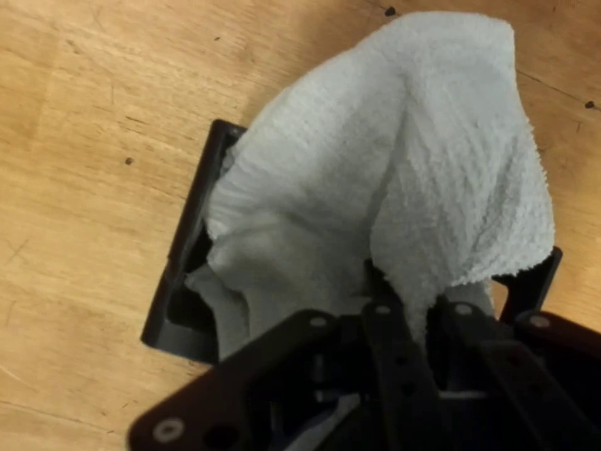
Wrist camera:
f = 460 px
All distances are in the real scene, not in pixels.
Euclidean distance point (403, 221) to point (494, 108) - 45 mm
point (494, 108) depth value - 141 mm
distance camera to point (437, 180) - 141 mm
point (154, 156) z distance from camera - 275 mm
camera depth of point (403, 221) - 146 mm
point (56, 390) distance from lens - 287 mm
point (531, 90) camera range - 293 mm
